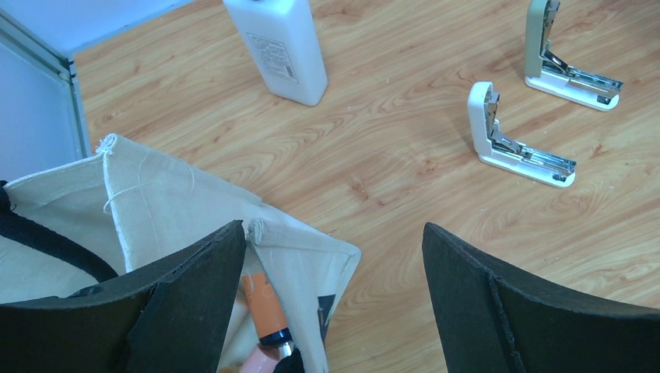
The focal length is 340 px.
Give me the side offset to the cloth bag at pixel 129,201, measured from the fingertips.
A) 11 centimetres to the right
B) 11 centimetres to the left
B) 11 centimetres to the left
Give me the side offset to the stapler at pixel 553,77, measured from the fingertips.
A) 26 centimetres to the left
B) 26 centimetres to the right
B) 26 centimetres to the right
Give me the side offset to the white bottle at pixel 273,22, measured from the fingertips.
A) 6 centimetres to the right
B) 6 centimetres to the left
B) 6 centimetres to the left
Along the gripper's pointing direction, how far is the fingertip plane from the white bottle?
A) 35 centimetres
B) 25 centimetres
B) 25 centimetres
